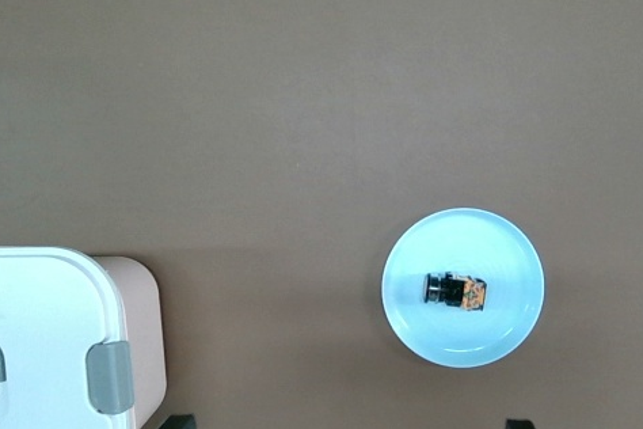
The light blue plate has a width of 7.3 inches.
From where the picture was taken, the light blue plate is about 24.0 inches away.
